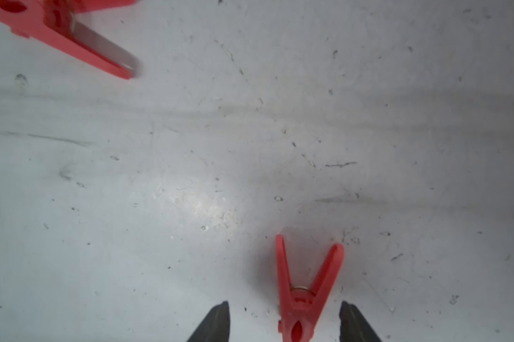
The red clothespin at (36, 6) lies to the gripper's left.
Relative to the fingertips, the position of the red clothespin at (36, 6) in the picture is higher.
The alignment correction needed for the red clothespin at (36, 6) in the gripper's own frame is 10 centimetres to the left and 10 centimetres up.
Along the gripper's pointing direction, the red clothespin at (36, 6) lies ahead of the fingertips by 5 centimetres.
